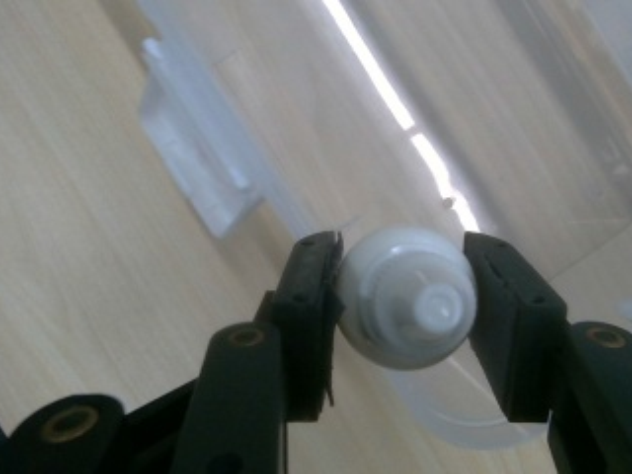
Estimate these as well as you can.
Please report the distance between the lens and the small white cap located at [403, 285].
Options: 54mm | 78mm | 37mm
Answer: 78mm
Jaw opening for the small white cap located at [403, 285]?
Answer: 26mm.
